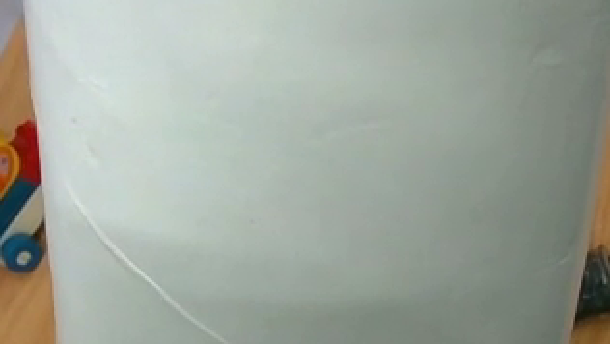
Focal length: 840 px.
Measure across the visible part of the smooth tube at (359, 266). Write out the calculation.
Physical span ≈ 5.3 cm
Opposite edges: (53, 266), (582, 266)
Span in pixels = 582 − 53 = 529 px
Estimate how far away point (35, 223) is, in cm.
59.3
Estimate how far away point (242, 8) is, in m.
0.065
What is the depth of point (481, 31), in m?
0.066
